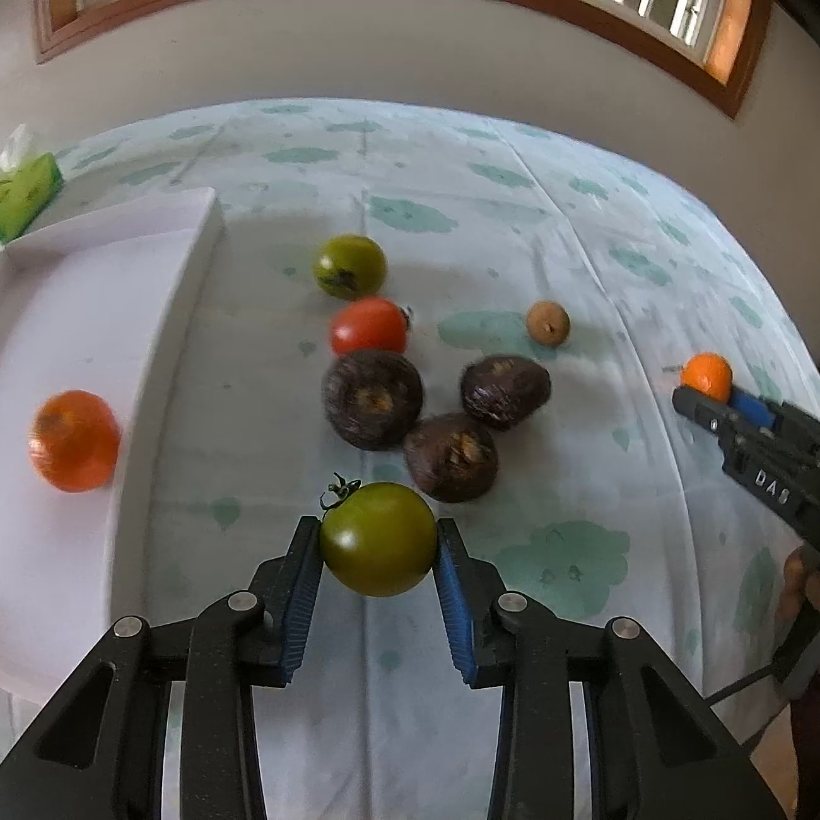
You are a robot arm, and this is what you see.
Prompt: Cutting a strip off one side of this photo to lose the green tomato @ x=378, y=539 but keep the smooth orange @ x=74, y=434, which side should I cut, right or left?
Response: Right.

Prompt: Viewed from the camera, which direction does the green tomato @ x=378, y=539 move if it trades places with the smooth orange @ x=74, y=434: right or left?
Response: Left.

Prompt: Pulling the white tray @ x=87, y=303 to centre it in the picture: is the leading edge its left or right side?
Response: Right.

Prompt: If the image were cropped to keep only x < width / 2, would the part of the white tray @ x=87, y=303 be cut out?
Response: No.

